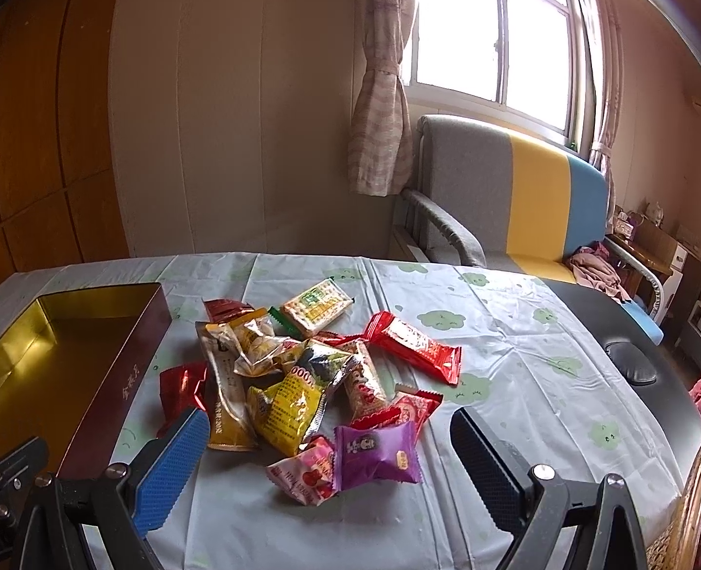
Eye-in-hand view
What distance is point (x=310, y=110) from the camera at in centimeters? A rough figure will do. Answer in JSON. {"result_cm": 114}
Depth check: is point (x=354, y=556) in front of point (x=400, y=495) from the camera's point of view? Answer in JSON. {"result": true}
point (x=190, y=379) vs point (x=355, y=245), which is further away
Answer in JSON. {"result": "point (x=355, y=245)"}
